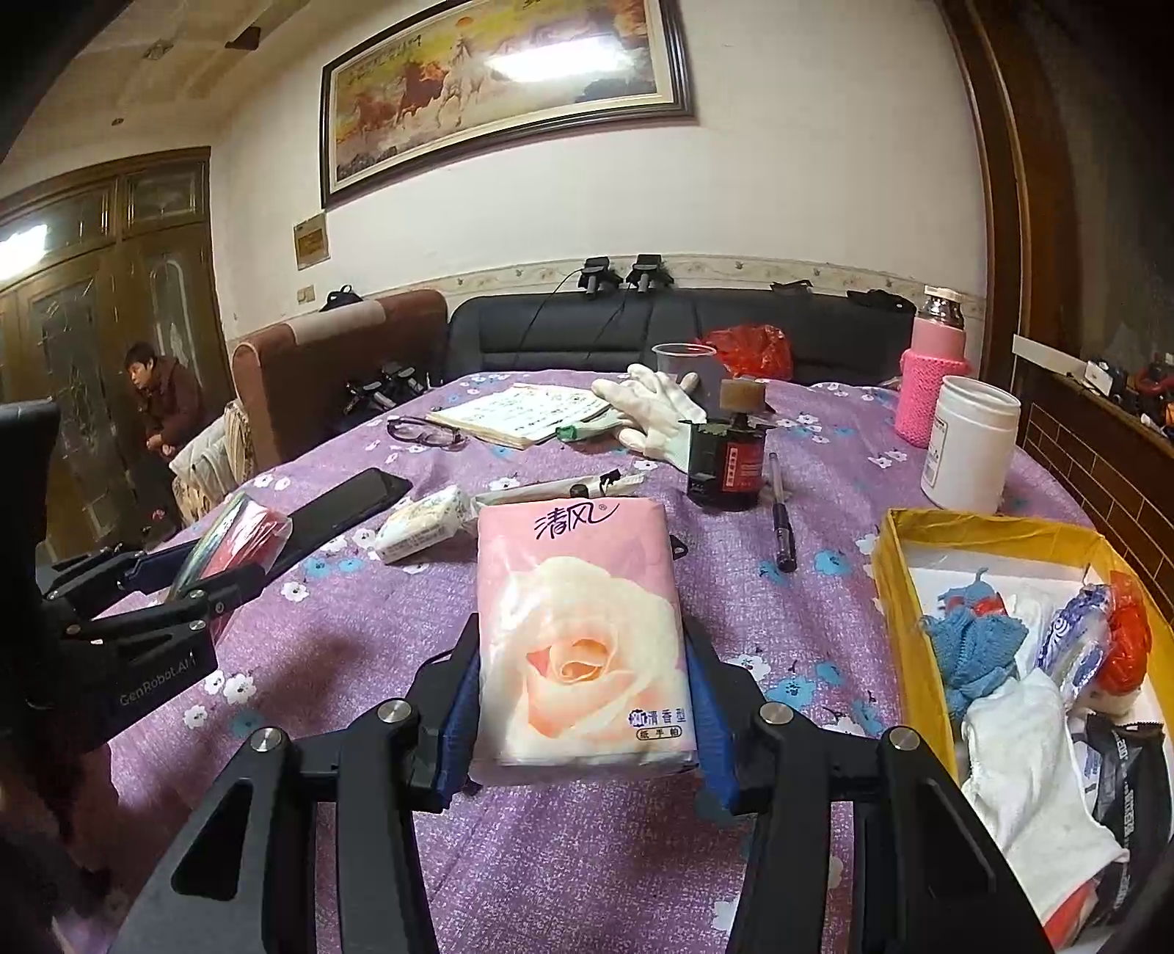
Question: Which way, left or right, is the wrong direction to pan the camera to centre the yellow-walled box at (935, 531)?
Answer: left

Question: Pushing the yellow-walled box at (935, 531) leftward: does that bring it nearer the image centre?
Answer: yes

